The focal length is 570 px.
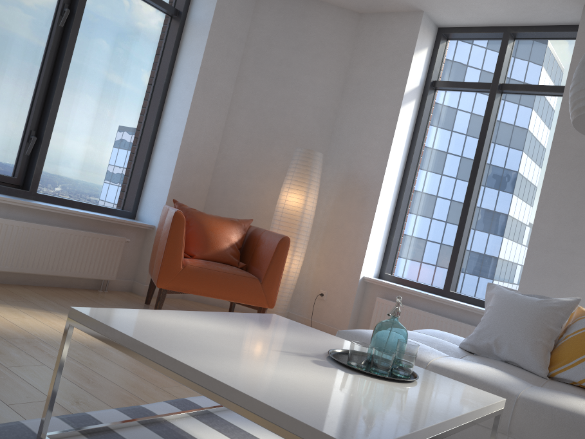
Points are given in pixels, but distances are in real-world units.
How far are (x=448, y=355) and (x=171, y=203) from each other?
2.83 m

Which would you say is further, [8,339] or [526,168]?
[526,168]

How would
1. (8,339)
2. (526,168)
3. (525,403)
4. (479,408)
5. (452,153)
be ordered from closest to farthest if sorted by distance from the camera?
(479,408), (525,403), (8,339), (526,168), (452,153)

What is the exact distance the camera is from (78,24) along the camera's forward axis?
14.1ft

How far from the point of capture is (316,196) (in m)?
4.91

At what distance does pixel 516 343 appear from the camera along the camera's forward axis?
299 centimetres

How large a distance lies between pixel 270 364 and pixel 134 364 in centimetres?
141

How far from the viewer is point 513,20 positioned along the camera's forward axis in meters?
4.76

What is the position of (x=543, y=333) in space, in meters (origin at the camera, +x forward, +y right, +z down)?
(2.98, 1.31, 0.59)

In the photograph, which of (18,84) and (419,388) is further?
(18,84)

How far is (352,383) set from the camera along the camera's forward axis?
173cm

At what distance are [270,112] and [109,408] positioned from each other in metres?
3.53

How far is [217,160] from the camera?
5228 millimetres

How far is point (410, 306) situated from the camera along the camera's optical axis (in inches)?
188

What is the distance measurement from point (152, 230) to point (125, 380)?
2396 millimetres

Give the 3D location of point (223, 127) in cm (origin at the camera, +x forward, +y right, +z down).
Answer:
(522, -63, -85)

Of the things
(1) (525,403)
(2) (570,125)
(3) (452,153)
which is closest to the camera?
(1) (525,403)

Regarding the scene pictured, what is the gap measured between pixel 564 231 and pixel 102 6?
394 cm

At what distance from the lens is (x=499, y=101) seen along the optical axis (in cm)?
496

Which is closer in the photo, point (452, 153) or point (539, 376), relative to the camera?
point (539, 376)

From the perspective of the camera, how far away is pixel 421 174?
5.29 metres

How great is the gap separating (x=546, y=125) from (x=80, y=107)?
3.81m

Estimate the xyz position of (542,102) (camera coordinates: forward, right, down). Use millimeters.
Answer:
(4755, 2097, -984)
